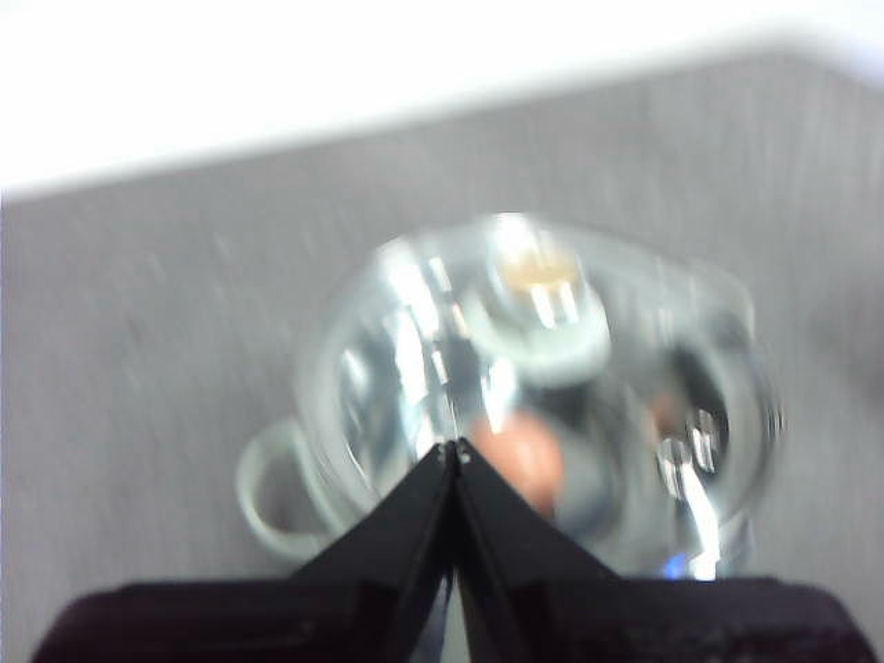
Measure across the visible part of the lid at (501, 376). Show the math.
True size ~ 23.5 cm
Edge pixels: (320, 334), (772, 440)
Size in pixels = sqrt((772 - 320)**2 + (440 - 334)**2) = 464 px
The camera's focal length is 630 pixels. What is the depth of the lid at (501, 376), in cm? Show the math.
Depth = focal length * true size / size in pixels = 630 * 23.5 / 464 = 31.9 cm
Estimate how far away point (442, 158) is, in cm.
71.9
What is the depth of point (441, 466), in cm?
11.3
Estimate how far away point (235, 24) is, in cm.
68.2
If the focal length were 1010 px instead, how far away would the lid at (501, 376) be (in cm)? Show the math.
Depth = focal length * true size / size in pixels = 1010 * 23.5 / 464 = 51.2 cm
